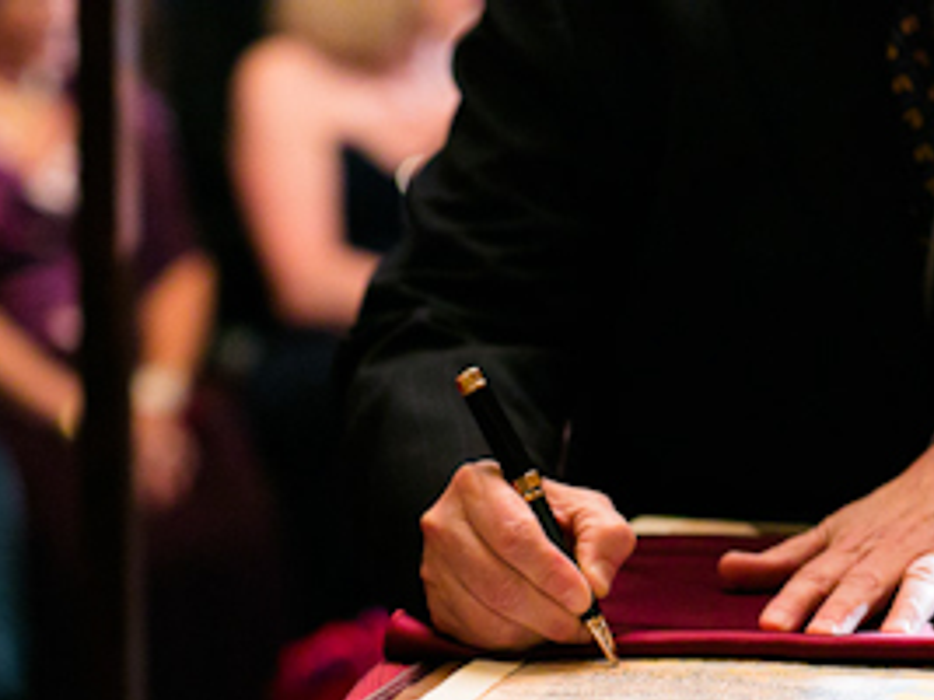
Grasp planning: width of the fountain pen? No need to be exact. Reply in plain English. Maybe 1 centimetre.
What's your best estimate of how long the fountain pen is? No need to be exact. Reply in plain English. Somewhere around 13 centimetres.
